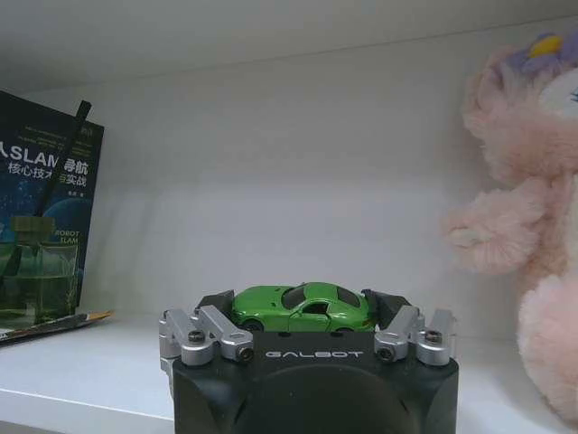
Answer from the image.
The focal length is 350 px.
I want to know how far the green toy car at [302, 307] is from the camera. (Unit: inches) It's about 7.3 inches away.
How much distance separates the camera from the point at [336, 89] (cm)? 40.9 centimetres from the camera.
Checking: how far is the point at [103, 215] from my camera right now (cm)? Depth: 49.3 centimetres.
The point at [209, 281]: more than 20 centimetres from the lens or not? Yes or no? Yes.
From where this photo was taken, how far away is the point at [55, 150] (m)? Maybe 0.446 metres.
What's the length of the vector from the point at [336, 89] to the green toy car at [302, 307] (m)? Straight line: 0.303 metres.
